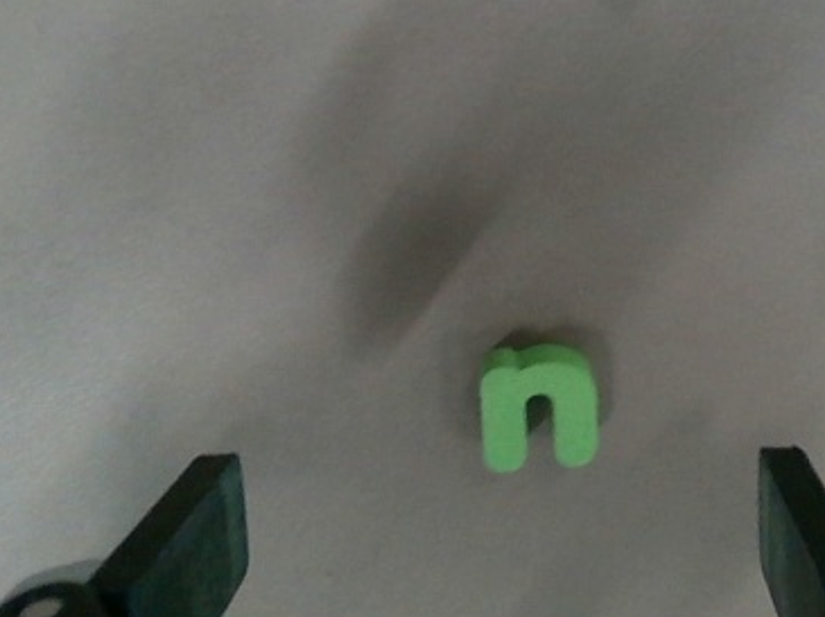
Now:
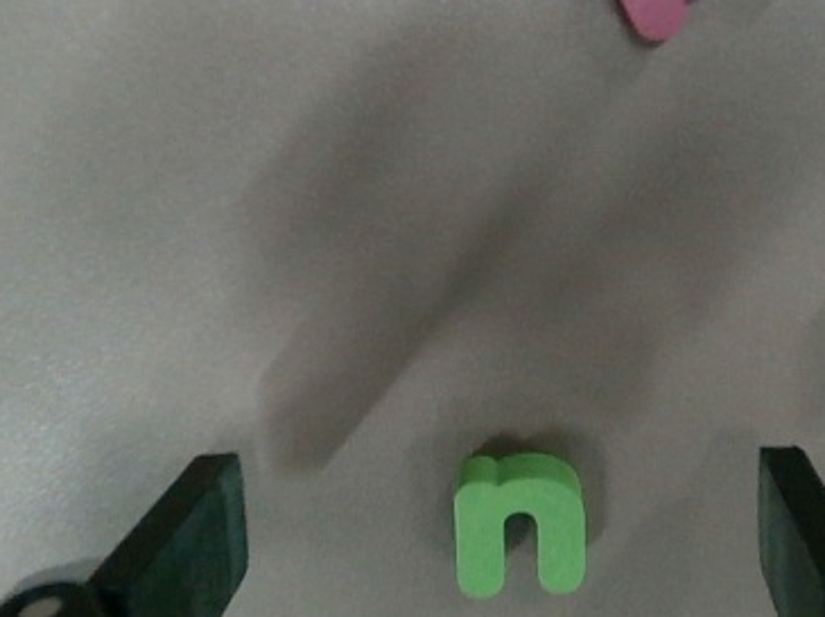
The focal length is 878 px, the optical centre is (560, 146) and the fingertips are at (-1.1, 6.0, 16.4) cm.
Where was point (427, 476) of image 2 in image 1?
[455, 367]
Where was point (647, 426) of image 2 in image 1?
[650, 318]
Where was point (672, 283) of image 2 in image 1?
[673, 194]
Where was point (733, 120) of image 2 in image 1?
[723, 43]
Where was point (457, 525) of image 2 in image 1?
[483, 407]
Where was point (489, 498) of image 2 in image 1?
[512, 382]
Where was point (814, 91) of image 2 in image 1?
[795, 16]
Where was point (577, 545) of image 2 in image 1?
[590, 424]
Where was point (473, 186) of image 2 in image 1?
[491, 111]
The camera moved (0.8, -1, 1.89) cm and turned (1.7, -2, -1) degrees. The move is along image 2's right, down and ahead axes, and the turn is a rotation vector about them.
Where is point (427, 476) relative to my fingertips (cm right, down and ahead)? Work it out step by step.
Same point in image 1: (455, 367)
Lens distortion: small
Without the rotation = (455, 367) rotated by (-1.7, 2, 1) degrees = (481, 392)
Parallax in y = 392 - 476 = -84 px
Pixels from centre = 392 - 146 = 246 px
Depth = (focal length × move down - pixels from centre × move ahead) / parallax = (878 × (-1) - 246 × 1.89) / (-84) = (-878 - 464.94) / (-84) = -1342.94 / (-84) = 16.0 cm
Right of the camera = (x - centre x) × depth / focal length = (427 - 560) × 16.0 / 878 = -2.4 cm
Down from the camera = (y - centre y) × depth / focal length = (476 - 146) × 16.0 / 878 = 6.0 cm
From the fingertips = (right, down, depth) - fingertips = (-2.4, 6.0, 16.0) - (-1.1, 6.0, 16.4) = (-1.3, 0.0, -0.4) cm
Would the fingertips close on that exact spot? yes
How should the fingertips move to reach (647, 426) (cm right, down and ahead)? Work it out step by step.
Same point in image 1: (650, 318)
Lens distortion: small
Without the rotation = (650, 318) rotated by (-1.7, 2, 1) degrees = (678, 348)
Parallax in y = 348 - 426 = -78 px
Pixels from centre = 348 - 146 = 202 px
Depth = (focal length × move down - pixels from centre × move ahead) / parallax = (878 × (-1) - 202 × 1.89) / (-78) = (-878 - 381.78) / (-78) = -1259.78 / (-78) = 16.2 cm
Right of the camera = (x - centre x) × depth / focal length = (647 - 560) × 16.2 / 878 = 1.6 cm
Down from the camera = (y - centre y) × depth / focal length = (426 - 146) × 16.2 / 878 = 5.2 cm
From the fingertips = (right, down, depth) - fingertips = (1.6, 5.2, 16.2) - (-1.1, 6.0, 16.4) = (2.7, -0.8, -0.2) cm
Would the fingertips close on that exact spot? maybe
